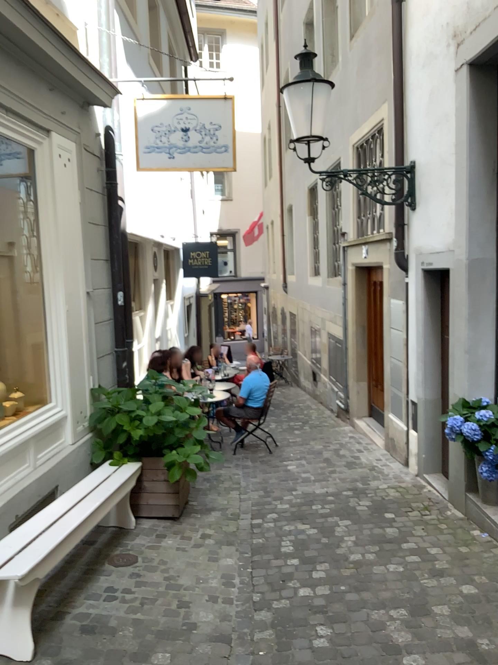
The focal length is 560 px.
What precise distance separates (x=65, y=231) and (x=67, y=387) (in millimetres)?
1152

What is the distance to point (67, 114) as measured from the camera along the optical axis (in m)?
4.16

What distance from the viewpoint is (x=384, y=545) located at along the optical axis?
148 inches

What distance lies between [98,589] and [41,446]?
1.02 m

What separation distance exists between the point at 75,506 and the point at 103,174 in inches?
117

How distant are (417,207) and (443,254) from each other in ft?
2.10

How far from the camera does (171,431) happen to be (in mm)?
4637

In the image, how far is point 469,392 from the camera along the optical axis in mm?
4262

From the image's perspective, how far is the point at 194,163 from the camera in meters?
4.67

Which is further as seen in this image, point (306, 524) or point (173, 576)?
point (306, 524)

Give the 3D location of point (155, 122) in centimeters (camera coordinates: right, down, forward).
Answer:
(-78, -173, 462)

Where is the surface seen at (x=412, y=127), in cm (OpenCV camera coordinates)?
(145, -181, 498)

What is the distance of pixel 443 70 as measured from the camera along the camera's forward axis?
169 inches

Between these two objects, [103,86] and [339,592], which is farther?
[103,86]

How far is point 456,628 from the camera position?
2.74 m

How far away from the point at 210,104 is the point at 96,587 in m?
3.69

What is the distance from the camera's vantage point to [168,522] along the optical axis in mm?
4348

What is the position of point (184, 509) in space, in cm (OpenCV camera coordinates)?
(-54, 146, 457)

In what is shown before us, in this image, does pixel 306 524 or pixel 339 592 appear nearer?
pixel 339 592

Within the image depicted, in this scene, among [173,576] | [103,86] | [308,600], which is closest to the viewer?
[308,600]

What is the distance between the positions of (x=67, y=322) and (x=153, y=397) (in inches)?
36.6

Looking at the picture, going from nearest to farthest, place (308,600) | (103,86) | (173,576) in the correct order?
(308,600), (173,576), (103,86)

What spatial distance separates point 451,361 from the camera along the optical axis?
438 centimetres
